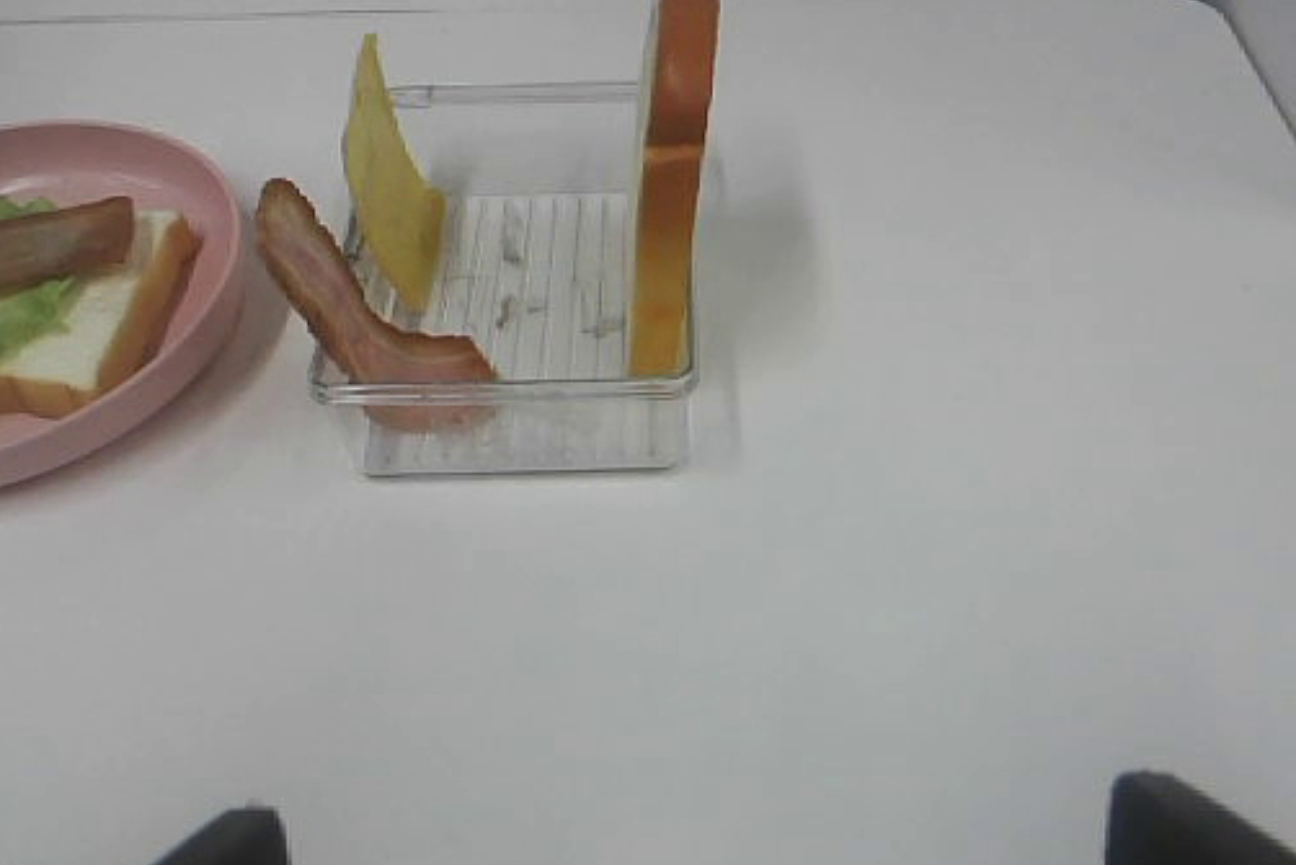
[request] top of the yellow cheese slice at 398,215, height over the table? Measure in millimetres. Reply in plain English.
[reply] Its top is 70 mm up.
